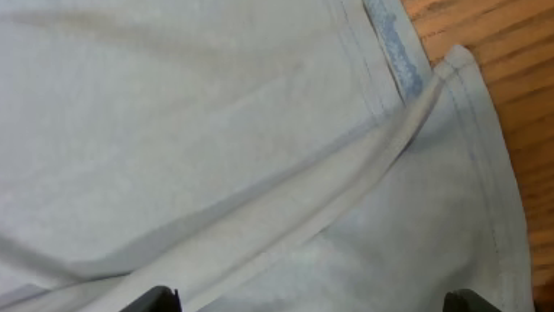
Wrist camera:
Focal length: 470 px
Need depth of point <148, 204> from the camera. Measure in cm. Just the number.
26.8
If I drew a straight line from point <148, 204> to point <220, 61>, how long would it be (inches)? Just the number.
3.6
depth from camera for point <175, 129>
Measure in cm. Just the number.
25.5
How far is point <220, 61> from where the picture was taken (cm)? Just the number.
24.1
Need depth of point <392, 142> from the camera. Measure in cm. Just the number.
21.7
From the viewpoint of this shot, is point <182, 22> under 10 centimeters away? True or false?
false
